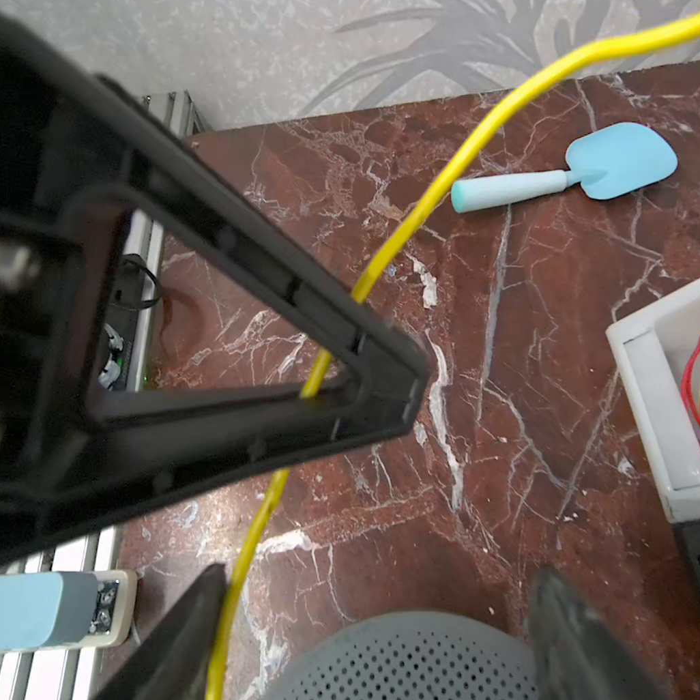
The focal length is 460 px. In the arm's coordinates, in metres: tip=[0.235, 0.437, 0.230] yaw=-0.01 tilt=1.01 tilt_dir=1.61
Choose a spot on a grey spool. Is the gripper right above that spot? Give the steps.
Grey spool: pixel (430, 668)
Spot straight below the gripper: (399, 604)
Offset right in the image ≈ 0.015 m
Offset up in the image ≈ -0.026 m
Image right, in the arm's axes = (cos(yaw), sin(yaw)) = (cos(-0.01), sin(-0.01)) = (1.000, -0.010)
Image up, in the arm's axes = (-sin(yaw), cos(yaw)) = (0.010, 1.000)
Move = offset right × image right + offset up × image up = 0.015 × (1.000, -0.010) + (-0.026) × (0.010, 1.000) = (0.015, -0.026) m
Target = tip + move = (0.235, 0.437) + (0.015, -0.026) = (0.250, 0.411) m
Length of the move = √(0.015² + (-0.026)²) = 0.030 m
Lined up (within 0.02 m)? 0.030 ≥ 0.02, so no
